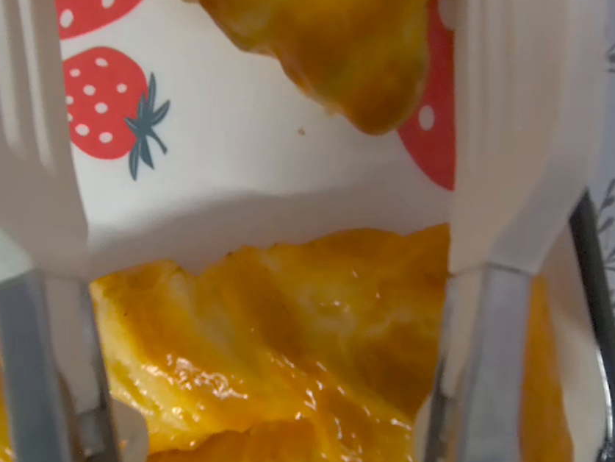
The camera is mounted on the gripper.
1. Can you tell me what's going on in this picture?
Two pale gripper fingers hover over shiny golden-brown, bread-like pieces on a white surface printed with red strawberries.
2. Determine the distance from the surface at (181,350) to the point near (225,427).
As the crow flies, the surface at (181,350) to the point near (225,427) is 2.5 cm.
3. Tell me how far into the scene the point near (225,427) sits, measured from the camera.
The distance from the camera to the point near (225,427) comes out to 13.3 cm.
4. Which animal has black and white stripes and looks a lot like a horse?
A zebra
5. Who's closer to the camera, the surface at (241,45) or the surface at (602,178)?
From the camera's viewpoint, the closer of the surface at (241,45) and the surface at (602,178) is the surface at (241,45).
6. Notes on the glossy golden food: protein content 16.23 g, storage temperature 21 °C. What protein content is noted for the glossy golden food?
16.23 g
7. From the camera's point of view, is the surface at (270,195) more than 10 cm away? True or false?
True.
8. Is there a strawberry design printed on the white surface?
Yes, there is.
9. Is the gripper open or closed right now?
It's open.
